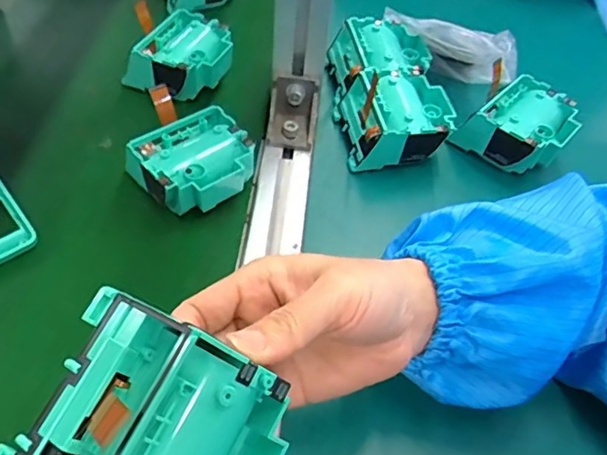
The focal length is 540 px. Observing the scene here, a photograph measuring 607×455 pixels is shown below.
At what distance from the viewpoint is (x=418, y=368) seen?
26.5 cm

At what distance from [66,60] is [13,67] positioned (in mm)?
48

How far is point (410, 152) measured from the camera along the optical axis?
1.348 ft

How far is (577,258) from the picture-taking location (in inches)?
10.16

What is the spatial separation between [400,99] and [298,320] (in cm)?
26.4

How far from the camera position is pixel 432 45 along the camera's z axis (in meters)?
0.507

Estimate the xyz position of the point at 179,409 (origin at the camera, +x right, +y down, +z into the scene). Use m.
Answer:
(-0.040, 0.058, 0.169)

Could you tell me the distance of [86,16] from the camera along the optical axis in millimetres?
567

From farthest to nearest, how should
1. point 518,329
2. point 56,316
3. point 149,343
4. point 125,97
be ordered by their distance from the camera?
point 125,97
point 56,316
point 518,329
point 149,343

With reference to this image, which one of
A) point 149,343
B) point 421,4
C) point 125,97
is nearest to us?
point 149,343

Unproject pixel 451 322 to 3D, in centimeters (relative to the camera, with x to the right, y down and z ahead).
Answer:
(6.9, 4.4, 25.2)

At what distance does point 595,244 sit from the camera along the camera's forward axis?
0.266 metres

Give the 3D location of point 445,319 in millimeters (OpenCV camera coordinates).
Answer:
(66, 43, 251)

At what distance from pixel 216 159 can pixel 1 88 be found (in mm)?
239

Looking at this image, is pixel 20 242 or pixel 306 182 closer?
pixel 20 242

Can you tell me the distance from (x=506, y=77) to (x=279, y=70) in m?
0.214

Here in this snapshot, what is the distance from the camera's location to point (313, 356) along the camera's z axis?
0.239 meters

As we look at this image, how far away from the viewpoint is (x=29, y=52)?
515 millimetres

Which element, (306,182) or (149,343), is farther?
(306,182)

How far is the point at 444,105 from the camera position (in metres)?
0.419

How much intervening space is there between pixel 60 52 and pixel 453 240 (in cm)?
43.6

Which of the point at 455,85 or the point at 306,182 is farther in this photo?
the point at 455,85
